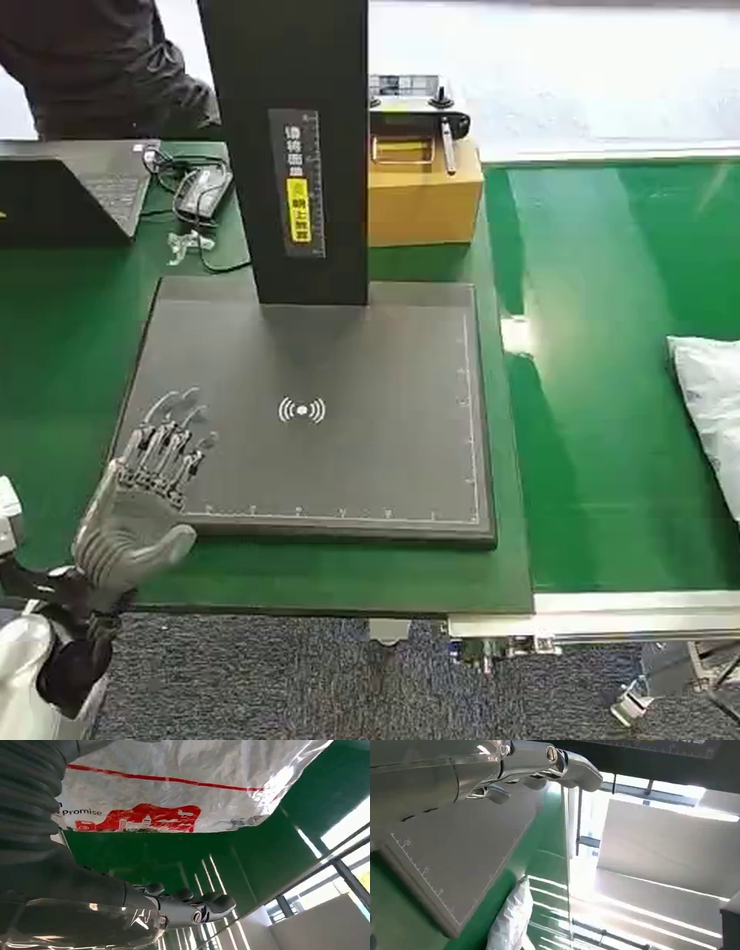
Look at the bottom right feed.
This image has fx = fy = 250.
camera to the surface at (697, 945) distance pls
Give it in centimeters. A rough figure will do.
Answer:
The surface at (697, 945) sits about 307 cm away.
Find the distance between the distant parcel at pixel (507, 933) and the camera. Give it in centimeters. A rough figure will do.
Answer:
54 cm.
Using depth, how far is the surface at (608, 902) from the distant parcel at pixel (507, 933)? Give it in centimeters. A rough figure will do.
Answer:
~295 cm
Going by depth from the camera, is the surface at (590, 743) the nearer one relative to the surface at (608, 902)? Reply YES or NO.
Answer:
YES.
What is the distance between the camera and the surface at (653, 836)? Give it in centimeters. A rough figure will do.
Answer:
278 cm.
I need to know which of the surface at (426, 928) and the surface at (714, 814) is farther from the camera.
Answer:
The surface at (714, 814) is the more distant one.
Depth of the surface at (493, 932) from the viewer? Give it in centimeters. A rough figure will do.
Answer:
The surface at (493, 932) sits about 54 cm away.
